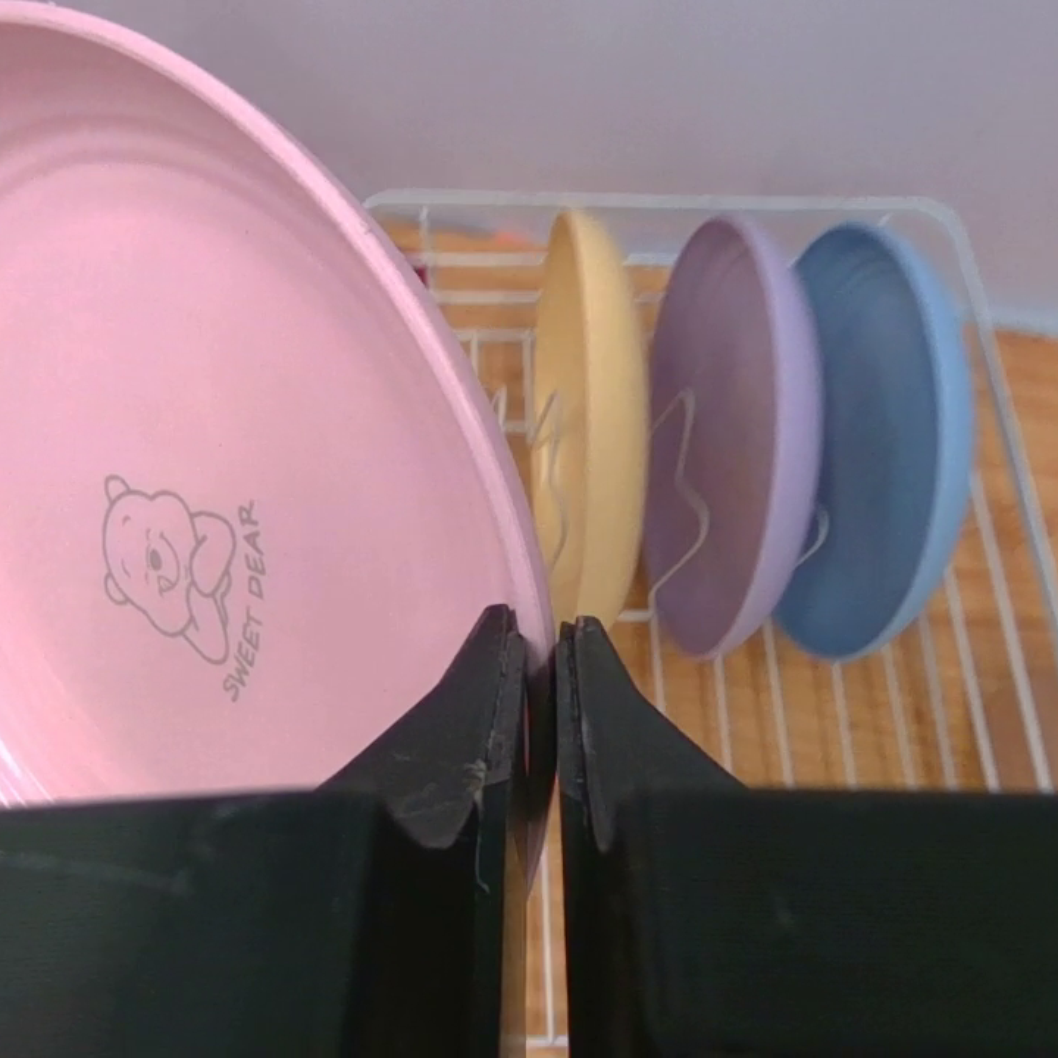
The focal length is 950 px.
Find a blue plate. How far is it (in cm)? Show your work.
Location: (889, 332)
Opposite edges: (867, 651), (892, 234)
Apparent size = sqrt((892 - 867)**2 + (651 - 234)**2) = 418 px
Physical size ~ 16.7 cm
Distance = focal length * physical size / apparent size = 950 * 16.7 / 418 = 38.0 cm
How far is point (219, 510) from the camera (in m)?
0.18
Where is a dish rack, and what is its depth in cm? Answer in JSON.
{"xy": [954, 710], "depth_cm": 49.6}
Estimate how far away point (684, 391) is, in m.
0.47
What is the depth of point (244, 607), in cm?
17.9
